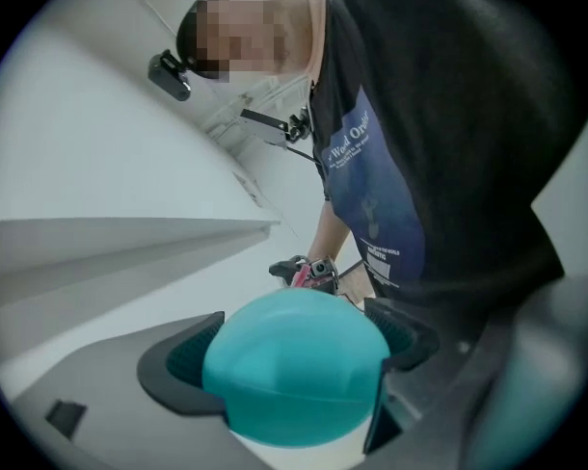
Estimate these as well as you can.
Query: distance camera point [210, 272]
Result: approx. 624 millimeters
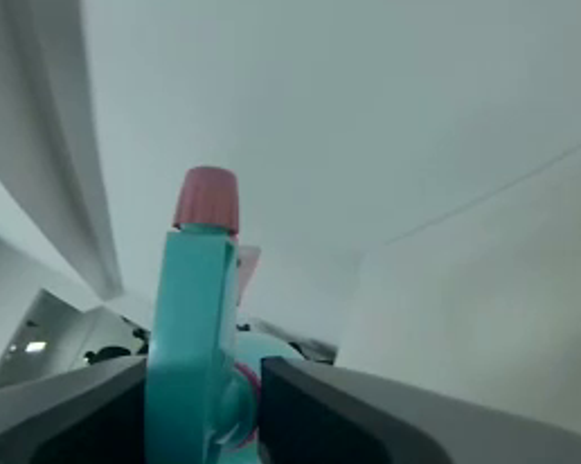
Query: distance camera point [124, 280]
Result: approx. 2180 millimeters
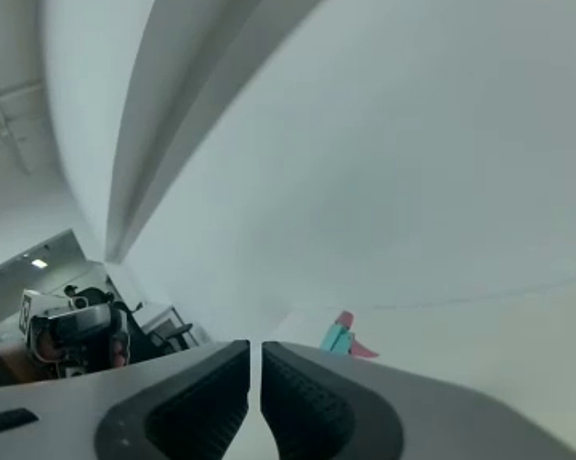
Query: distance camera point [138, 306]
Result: approx. 2504 millimeters
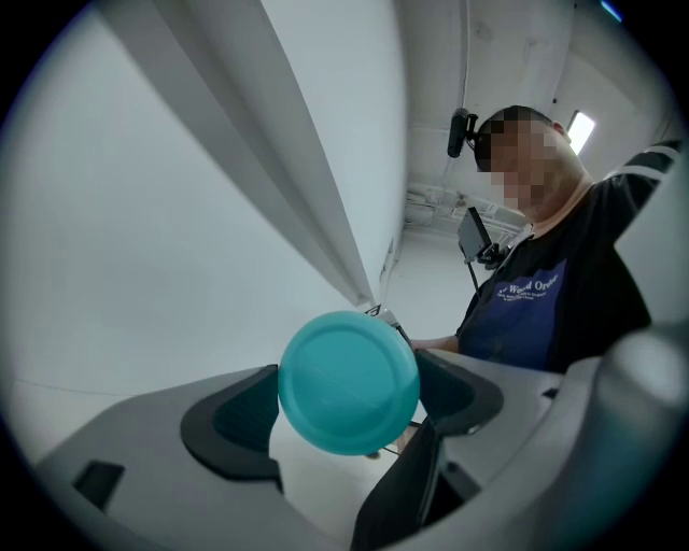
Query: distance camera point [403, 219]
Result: approx. 2374 millimeters
